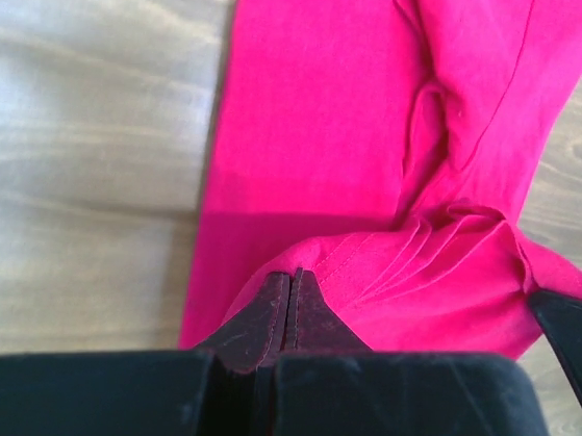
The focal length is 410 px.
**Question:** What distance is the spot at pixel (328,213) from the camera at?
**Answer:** I'd say 0.206 metres.

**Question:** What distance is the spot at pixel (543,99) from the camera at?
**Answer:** I'd say 0.230 metres.

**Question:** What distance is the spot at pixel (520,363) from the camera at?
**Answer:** I'd say 0.343 metres.

